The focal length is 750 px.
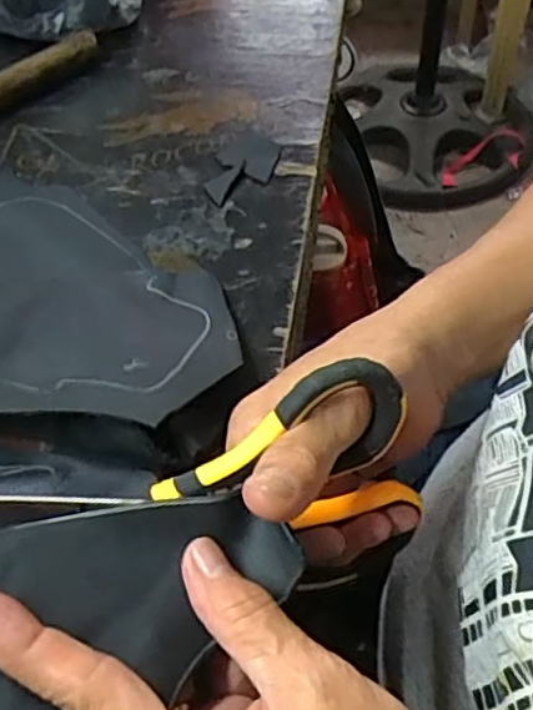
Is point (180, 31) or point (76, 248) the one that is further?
point (180, 31)

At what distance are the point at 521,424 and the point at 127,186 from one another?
0.294m

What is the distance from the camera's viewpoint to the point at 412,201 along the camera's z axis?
1501mm

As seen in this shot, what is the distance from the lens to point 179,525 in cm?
25.6

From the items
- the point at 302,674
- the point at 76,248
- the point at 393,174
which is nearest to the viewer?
the point at 302,674

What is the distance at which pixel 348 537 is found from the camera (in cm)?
28.9

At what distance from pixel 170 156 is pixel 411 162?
45.07 inches

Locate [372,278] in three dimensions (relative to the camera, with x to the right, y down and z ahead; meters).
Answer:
(0.121, -0.088, 0.851)

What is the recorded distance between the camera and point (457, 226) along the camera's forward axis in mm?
1480

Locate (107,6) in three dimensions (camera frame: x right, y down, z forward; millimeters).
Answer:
(-119, -262, 543)

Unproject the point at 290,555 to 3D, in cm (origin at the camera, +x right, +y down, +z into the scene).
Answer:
(0.8, 6.5, 24.7)

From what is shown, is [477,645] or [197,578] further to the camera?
[477,645]

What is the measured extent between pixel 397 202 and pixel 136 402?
1.277 meters

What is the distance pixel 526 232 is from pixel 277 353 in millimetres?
131

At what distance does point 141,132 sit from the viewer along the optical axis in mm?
500

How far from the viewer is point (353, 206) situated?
82.0cm

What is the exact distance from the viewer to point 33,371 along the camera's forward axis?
1.051 ft

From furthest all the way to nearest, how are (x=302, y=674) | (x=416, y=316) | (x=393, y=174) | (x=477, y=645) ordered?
(x=393, y=174)
(x=416, y=316)
(x=477, y=645)
(x=302, y=674)

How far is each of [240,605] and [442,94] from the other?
1.549 meters

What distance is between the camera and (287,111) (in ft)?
1.652

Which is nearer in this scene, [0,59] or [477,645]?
[477,645]

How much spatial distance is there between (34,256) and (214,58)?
231 millimetres

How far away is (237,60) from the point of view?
1.789ft
